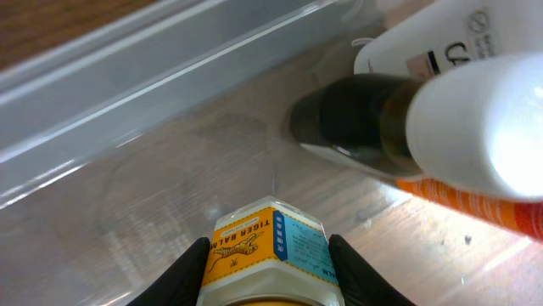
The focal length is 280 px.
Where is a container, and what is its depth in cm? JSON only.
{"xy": [268, 267], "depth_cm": 6.9}
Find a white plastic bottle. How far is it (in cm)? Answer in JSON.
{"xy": [461, 32], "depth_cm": 8.9}
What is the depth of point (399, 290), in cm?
18.6
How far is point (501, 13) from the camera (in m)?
0.08
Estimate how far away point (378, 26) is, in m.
0.17
